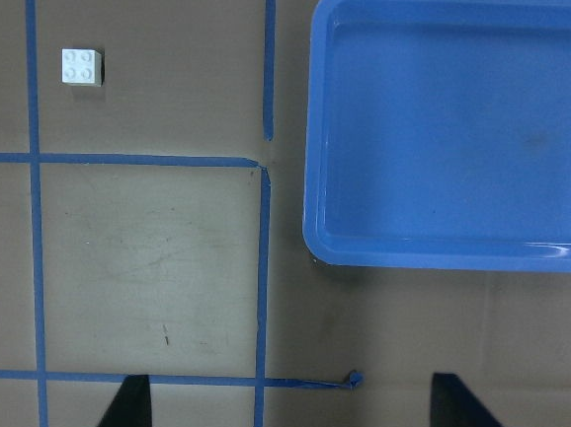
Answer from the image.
Input: In the wrist camera's image, what's the vertical gap between the tray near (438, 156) and the gripper's pointing direction?
Options: up 8.2 centimeters | down 8.2 centimeters
Output: up 8.2 centimeters
Input: how much do we shift the wrist sideways to center the fingers on the tray
Options: left 17.0 centimeters | right 17.0 centimeters
Output: right 17.0 centimeters
Input: What depth would a depth sensor at the camera report for the tray?
Options: 46.9 centimeters | 32.1 centimeters | 100.2 centimeters | 68.6 centimeters
Output: 46.9 centimeters
